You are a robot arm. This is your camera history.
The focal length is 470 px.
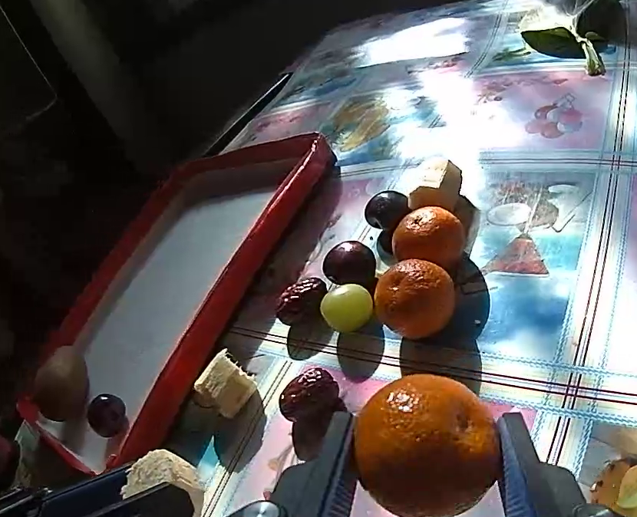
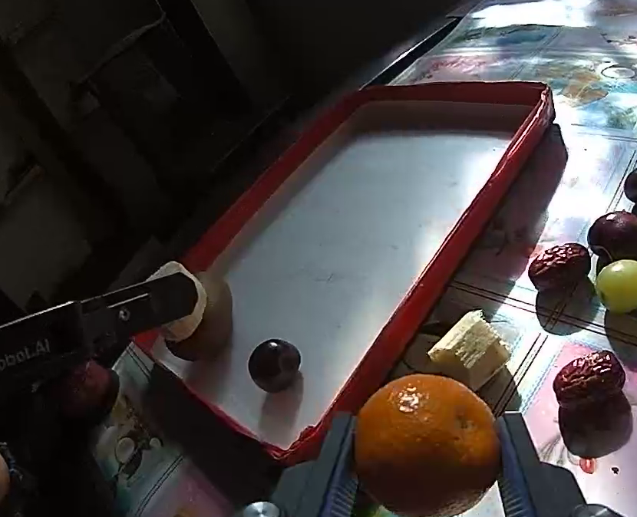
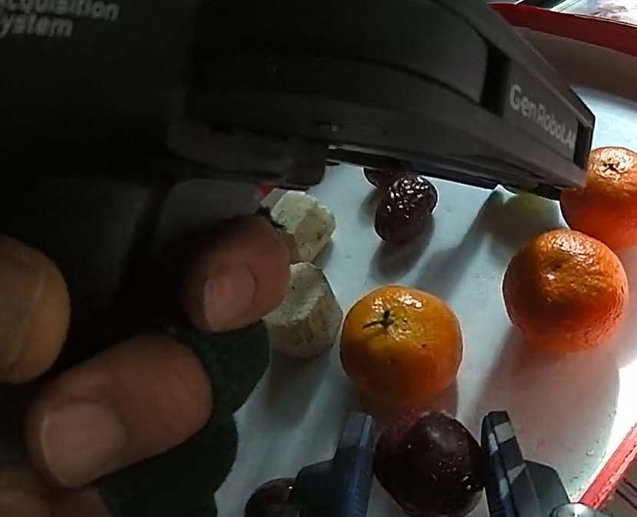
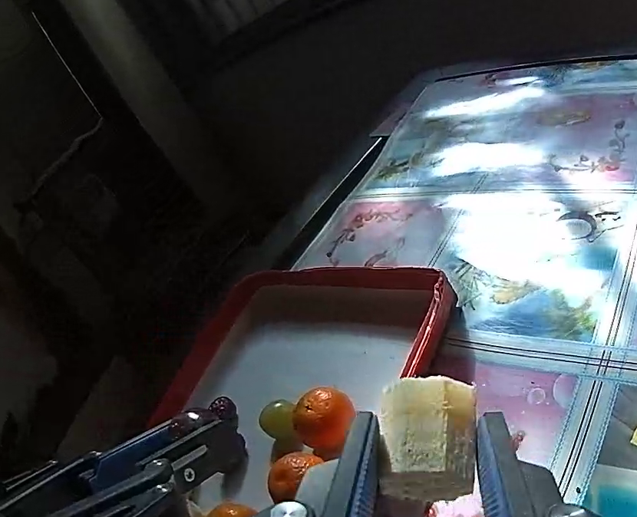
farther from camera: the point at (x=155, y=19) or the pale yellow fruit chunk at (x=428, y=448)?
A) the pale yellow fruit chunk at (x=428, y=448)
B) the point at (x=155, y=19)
B
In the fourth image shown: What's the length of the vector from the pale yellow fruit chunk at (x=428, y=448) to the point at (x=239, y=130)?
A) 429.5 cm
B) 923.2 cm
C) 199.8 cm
C
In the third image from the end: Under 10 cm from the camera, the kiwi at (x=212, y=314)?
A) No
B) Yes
A
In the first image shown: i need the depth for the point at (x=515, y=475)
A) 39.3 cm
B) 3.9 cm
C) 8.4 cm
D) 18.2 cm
C
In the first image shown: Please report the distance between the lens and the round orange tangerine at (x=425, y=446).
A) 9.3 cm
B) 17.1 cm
A
